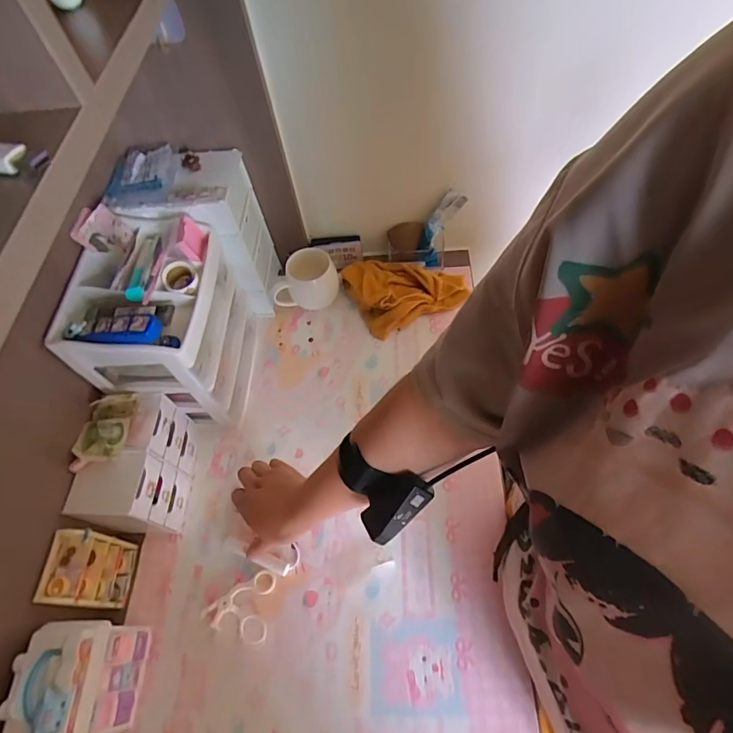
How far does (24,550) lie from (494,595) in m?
0.559

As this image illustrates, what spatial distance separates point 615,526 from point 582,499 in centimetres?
2.0

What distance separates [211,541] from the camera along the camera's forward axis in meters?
0.616

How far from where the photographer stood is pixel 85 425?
59.1 cm

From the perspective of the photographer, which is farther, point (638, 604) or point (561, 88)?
point (561, 88)

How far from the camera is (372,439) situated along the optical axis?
16.63 inches

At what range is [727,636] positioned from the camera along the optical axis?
174 millimetres

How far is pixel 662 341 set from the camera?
0.196 m

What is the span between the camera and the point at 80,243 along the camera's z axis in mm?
590

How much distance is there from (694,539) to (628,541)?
1.11 inches

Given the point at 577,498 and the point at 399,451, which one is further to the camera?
the point at 399,451

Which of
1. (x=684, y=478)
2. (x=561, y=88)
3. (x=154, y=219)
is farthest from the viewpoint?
(x=561, y=88)

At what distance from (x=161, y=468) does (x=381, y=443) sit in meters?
0.345

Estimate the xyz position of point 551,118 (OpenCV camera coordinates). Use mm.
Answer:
(306, -410, 748)

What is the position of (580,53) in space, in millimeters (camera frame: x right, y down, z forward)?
(314, -460, 665)

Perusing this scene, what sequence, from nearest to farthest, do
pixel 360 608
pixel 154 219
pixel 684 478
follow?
pixel 684 478, pixel 360 608, pixel 154 219

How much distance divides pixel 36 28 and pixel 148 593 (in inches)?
24.13

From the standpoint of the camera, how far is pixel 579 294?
0.739ft

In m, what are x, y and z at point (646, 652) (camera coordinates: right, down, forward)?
(0.124, 0.127, 0.201)

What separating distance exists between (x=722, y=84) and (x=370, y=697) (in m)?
0.612

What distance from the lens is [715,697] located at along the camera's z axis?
17.7 centimetres

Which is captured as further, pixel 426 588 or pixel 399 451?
pixel 426 588

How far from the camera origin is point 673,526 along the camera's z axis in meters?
0.191
